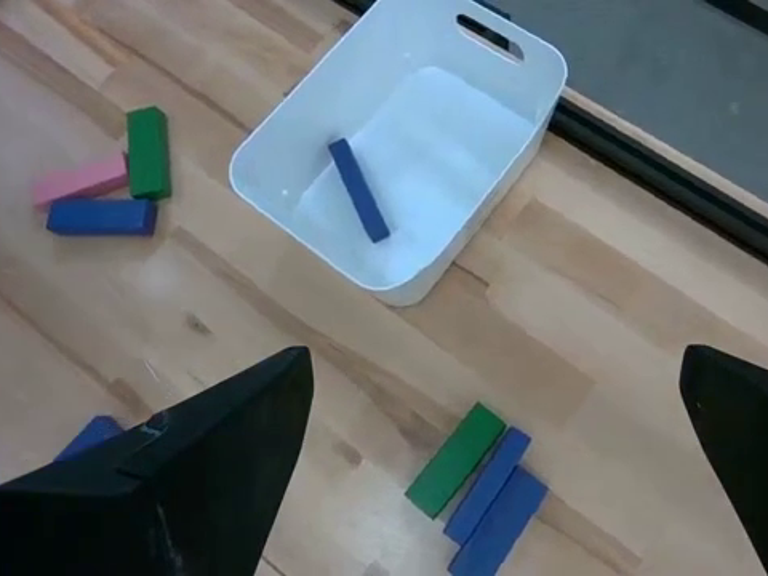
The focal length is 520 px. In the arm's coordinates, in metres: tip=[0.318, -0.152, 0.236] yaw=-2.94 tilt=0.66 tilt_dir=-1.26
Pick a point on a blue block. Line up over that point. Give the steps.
Blue block: at (514, 445)
Going straight down, the gripper lands at: (507, 421)
Offset right in the image ≈ 0.004 m
Offset up in the image ≈ -0.015 m
Image right, in the arm's axes = (cos(yaw), sin(yaw)) = (cos(-2.94), sin(-2.94)) = (-0.980, -0.200)
Image up, in the arm's axes = (-sin(yaw), cos(yaw)) = (0.200, -0.980)
Move = offset right · image right + offset up · image up = 0.004 · (-0.980, -0.200) + (-0.015) · (0.200, -0.980) = (-0.007, 0.014) m
New position = tip + move = (0.318, -0.152) + (-0.007, 0.014) = (0.311, -0.138) m
Length of the move = √((-0.007)² + 0.014²) = 0.016 m
Lined up to begin with (within 0.02 m)? 0.016 < 0.02, so yes
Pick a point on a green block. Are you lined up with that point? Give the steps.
Green block: at (442, 477)
Going straight down, the gripper lands at: (507, 421)
Offset right in the image ≈ -0.042 m
Offset up in the image ≈ -0.033 m
Image right, in the arm's axes = (cos(yaw), sin(yaw)) = (cos(-2.94), sin(-2.94)) = (-0.980, -0.200)
Image up, in the arm's axes = (-sin(yaw), cos(yaw)) = (0.200, -0.980)
Move = offset right · image right + offset up · image up = -0.042 · (-0.980, -0.200) + (-0.033) · (0.200, -0.980) = (0.035, 0.041) m
New position = tip + move = (0.318, -0.152) + (0.035, 0.041) = (0.353, -0.111) m
Length of the move = √(0.035² + 0.041²) = 0.054 m
Lined up (within 0.02 m)? 0.054 ≥ 0.02, so no
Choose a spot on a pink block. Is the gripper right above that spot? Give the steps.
Pink block: at (98, 178)
Going straight down, the gripper lands at: (507, 421)
Offset right in the image ≈ -0.305 m
Offset up in the image ≈ 0.178 m
Image right, in the arm's axes = (cos(yaw), sin(yaw)) = (cos(-2.94), sin(-2.94)) = (-0.980, -0.200)
Image up, in the arm's axes = (-sin(yaw), cos(yaw)) = (0.200, -0.980)
Move = offset right · image right + offset up · image up = -0.305 · (-0.980, -0.200) + 0.178 · (0.200, -0.980) = (0.335, -0.113) m
New position = tip + move = (0.318, -0.152) + (0.335, -0.113) = (0.653, -0.265) m
Length of the move = √(0.335² + (-0.113)²) = 0.354 m
Lined up (within 0.02 m)? 0.354 ≥ 0.02, so no
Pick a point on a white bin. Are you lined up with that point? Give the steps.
White bin: at (439, 106)
Going straight down, the gripper lands at: (507, 421)
Offset right in the image ≈ -0.047 m
Offset up in the image ≈ 0.239 m
Image right, in the arm's axes = (cos(yaw), sin(yaw)) = (cos(-2.94), sin(-2.94)) = (-0.980, -0.200)
Image up, in the arm's axes = (-sin(yaw), cos(yaw)) = (0.200, -0.980)
Move = offset right · image right + offset up · image up = -0.047 · (-0.980, -0.200) + 0.239 · (0.200, -0.980) = (0.094, -0.225) m
New position = tip + move = (0.318, -0.152) + (0.094, -0.225) = (0.412, -0.377) m
Length of the move = √(0.094² + (-0.225)²) = 0.244 m
Lined up (within 0.02 m)? 0.244 ≥ 0.02, so no
